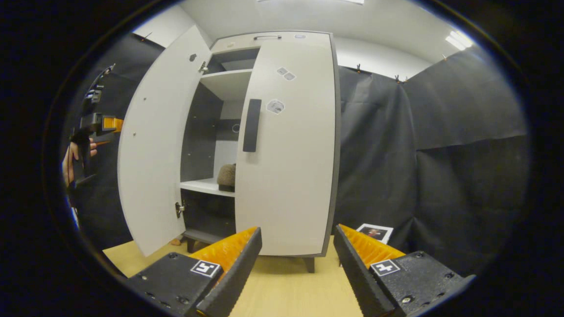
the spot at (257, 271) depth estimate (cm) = 41
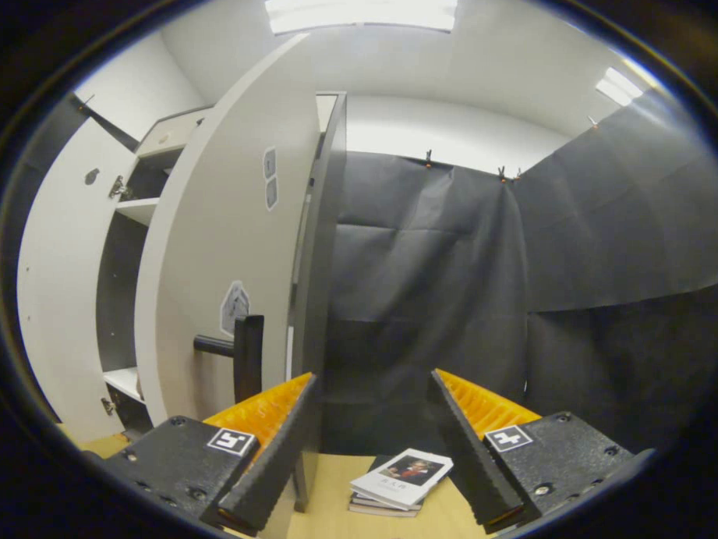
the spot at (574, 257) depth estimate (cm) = 56
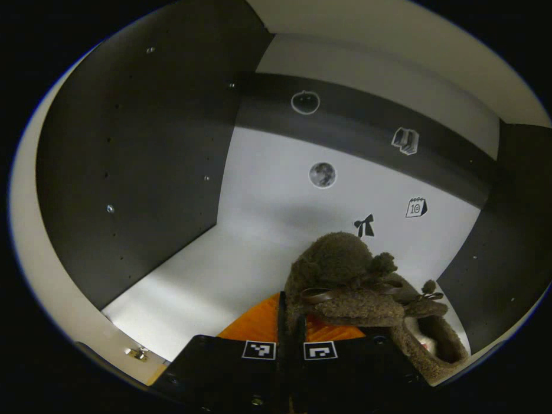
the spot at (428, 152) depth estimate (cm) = 20
